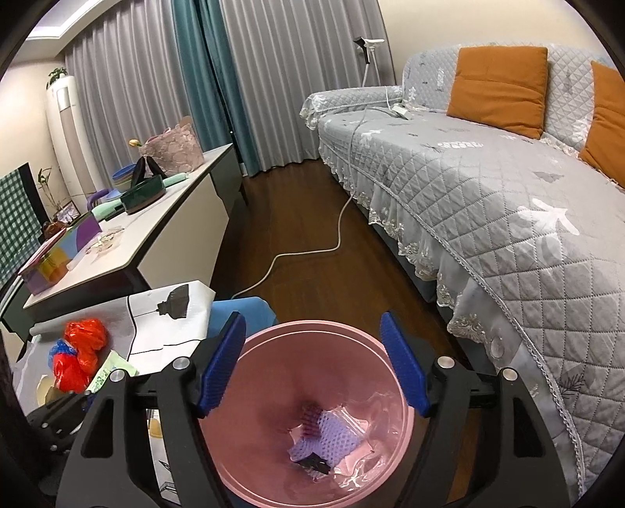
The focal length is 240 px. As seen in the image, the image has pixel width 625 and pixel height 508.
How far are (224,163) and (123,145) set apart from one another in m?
1.628

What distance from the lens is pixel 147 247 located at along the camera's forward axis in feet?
1.150

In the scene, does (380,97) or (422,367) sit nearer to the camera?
(422,367)

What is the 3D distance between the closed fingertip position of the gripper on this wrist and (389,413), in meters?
0.219

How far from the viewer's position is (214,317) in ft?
1.176

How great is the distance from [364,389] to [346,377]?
0.115 feet

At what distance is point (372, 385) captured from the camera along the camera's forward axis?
0.300 m

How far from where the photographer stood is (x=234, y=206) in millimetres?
1480

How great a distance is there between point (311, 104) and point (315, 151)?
0.667 meters

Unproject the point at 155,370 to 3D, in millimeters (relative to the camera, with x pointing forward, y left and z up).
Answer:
(231, 199, -144)

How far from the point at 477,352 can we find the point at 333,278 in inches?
20.08

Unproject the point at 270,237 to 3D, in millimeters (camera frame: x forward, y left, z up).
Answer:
(1082, 189, 89)

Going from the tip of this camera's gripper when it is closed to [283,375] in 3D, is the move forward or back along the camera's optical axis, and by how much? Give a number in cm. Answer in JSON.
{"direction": "forward", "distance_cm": 21.8}

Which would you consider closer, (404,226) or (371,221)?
(404,226)

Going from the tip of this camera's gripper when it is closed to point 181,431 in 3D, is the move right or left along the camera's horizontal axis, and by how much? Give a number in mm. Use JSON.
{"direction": "left", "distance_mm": 37}

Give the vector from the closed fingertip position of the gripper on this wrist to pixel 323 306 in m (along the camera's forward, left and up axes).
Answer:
(0.572, -0.031, -0.111)

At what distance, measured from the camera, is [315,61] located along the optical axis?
5.034 feet

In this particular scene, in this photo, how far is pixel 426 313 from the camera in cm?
59.4

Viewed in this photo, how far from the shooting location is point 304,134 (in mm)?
1919

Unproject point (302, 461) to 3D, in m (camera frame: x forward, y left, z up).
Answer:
(0.340, 0.020, -0.398)

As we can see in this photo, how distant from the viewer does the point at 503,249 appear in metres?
0.241

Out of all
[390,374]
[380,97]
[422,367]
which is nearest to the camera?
[422,367]

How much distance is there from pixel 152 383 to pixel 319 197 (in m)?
1.324

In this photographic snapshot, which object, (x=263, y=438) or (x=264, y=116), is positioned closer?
(x=263, y=438)

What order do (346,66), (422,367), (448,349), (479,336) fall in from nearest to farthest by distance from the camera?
(422,367) < (479,336) < (448,349) < (346,66)

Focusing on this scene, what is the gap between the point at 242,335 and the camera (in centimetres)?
10.9

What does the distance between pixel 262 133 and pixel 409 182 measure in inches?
70.35
